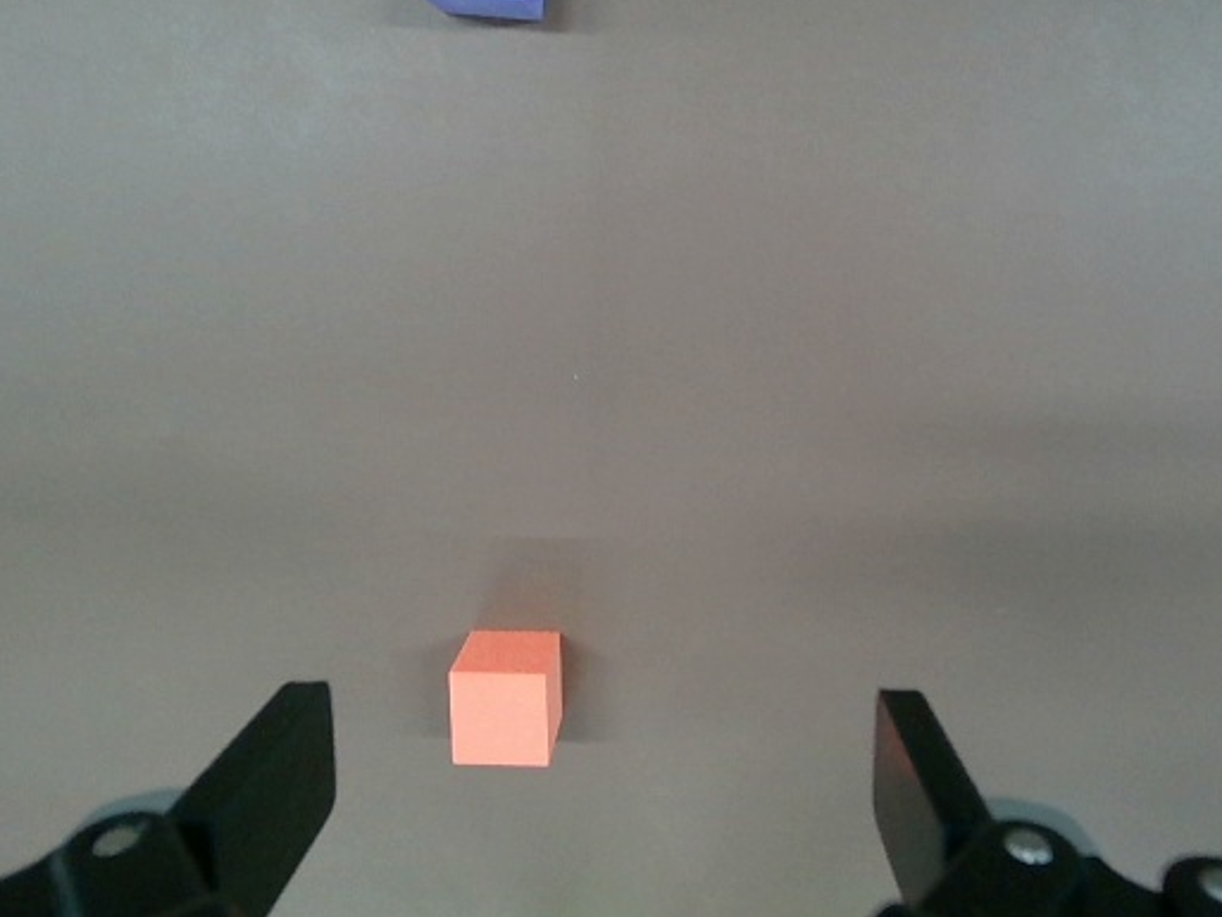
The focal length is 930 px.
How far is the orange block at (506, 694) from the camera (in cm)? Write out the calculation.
Actual size ≈ 8.4 cm
Edge pixels: (506, 629), (506, 765)
Size in pixels = 765 − 629 = 136 px
Distance = focal length × actual size / size in pixels = 930 × 8.4 / 136 = 57.4 cm
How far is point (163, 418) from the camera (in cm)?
59.4
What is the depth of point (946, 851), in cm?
11.4
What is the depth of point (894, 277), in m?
0.570
